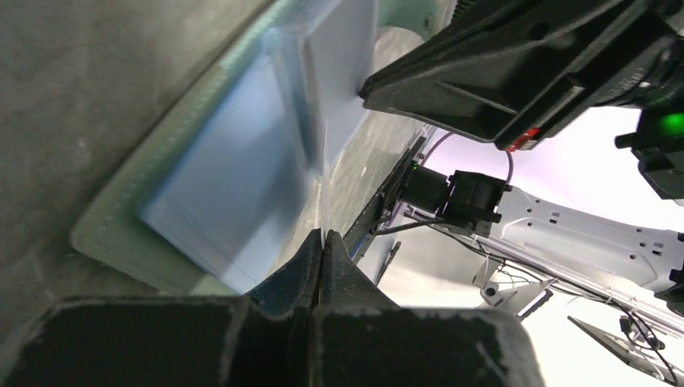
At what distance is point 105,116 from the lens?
0.078 meters

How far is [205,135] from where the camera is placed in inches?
3.66

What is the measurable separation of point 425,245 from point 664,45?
1.057m

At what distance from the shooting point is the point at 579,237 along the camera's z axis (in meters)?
0.419

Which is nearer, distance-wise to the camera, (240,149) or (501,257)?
(240,149)

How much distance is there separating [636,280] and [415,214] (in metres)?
0.304

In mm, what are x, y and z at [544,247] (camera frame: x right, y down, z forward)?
(261, 67, 445)

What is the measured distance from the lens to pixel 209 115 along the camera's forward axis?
0.095m

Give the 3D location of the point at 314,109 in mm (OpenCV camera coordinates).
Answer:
(-11, -36, 143)

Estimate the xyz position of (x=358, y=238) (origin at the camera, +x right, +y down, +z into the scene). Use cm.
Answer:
(2.2, 5.2, 43.0)

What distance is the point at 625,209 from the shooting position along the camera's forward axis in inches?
26.72

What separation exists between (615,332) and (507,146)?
817 millimetres

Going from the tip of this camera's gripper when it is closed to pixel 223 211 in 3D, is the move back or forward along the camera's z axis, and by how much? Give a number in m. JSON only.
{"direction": "back", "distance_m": 0.036}

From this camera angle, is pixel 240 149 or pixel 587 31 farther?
pixel 587 31

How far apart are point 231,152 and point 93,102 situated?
38 mm

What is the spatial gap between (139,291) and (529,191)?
2.630 feet

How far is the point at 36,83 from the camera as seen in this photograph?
6.4cm

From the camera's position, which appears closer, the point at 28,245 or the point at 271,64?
the point at 28,245

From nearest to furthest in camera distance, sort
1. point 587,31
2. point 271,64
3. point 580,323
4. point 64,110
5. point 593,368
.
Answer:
point 64,110 → point 271,64 → point 587,31 → point 593,368 → point 580,323

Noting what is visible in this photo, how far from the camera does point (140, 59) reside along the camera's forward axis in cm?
8.0

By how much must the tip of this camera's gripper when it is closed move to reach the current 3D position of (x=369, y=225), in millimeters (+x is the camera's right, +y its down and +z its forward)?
(44, 22, 315)

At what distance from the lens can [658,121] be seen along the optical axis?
22.7 centimetres

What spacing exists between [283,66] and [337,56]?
0.034 m

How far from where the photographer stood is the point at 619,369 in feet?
2.420

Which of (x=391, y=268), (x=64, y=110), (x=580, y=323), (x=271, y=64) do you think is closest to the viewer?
(x=64, y=110)

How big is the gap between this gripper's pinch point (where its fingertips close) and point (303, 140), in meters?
0.043

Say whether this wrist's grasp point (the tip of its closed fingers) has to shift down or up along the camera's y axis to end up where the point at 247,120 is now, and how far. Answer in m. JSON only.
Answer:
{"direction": "up", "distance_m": 0.041}
